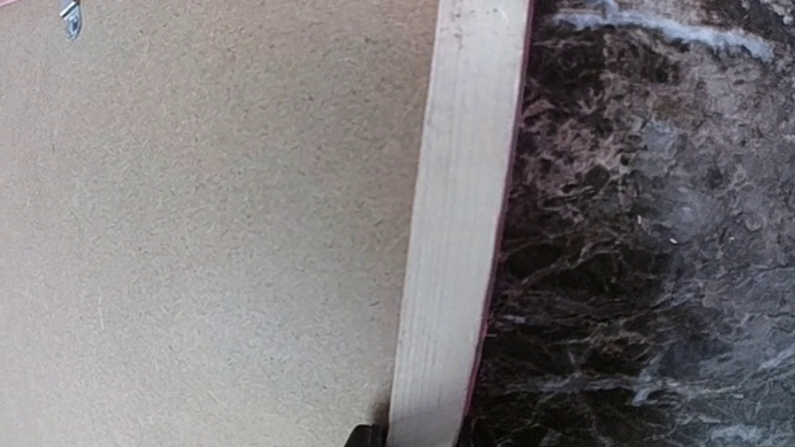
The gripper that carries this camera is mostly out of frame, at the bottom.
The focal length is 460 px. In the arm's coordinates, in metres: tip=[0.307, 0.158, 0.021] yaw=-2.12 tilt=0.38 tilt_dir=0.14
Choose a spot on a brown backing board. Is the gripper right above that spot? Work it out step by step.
Brown backing board: pixel (210, 156)
Going straight down, the gripper lands at: (419, 443)
Gap right in the image ≈ -0.052 m
Gap up in the image ≈ 0.063 m
Image right, in the arm's axes = (cos(yaw), sin(yaw)) = (cos(-2.12), sin(-2.12)) = (-0.522, -0.853)
Image up, in the arm's axes = (-sin(yaw), cos(yaw)) = (0.853, -0.522)
Move = gap right · image right + gap up · image up = -0.052 · (-0.522, -0.853) + 0.063 · (0.853, -0.522) = (0.081, 0.011) m
Target = tip + move = (0.307, 0.158) + (0.081, 0.011) = (0.388, 0.169) m
Length of the move = √(0.081² + 0.011²) = 0.082 m
Lined up (within 0.02 m)? 0.082 ≥ 0.02, so no
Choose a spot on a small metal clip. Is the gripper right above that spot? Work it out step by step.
Small metal clip: pixel (70, 4)
Going straight down, the gripper lands at: (419, 443)
Gap right in the image ≈ -0.113 m
Gap up in the image ≈ 0.115 m
Image right, in the arm's axes = (cos(yaw), sin(yaw)) = (cos(-2.12), sin(-2.12)) = (-0.522, -0.853)
Image up, in the arm's axes = (-sin(yaw), cos(yaw)) = (0.853, -0.522)
Move = gap right · image right + gap up · image up = -0.113 · (-0.522, -0.853) + 0.115 · (0.853, -0.522) = (0.157, 0.036) m
Target = tip + move = (0.307, 0.158) + (0.157, 0.036) = (0.464, 0.194) m
Length of the move = √(0.157² + 0.036²) = 0.161 m
Lined up (within 0.02 m)? 0.161 ≥ 0.02, so no
